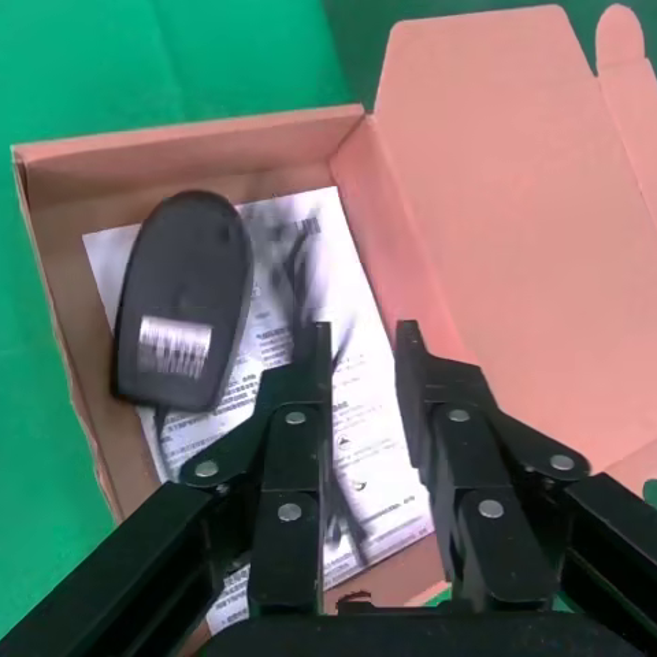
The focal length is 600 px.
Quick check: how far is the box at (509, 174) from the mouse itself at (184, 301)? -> 19.4cm.
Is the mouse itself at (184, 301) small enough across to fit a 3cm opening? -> No.
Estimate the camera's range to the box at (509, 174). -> 33.5cm.
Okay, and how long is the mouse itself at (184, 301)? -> 10.2cm.
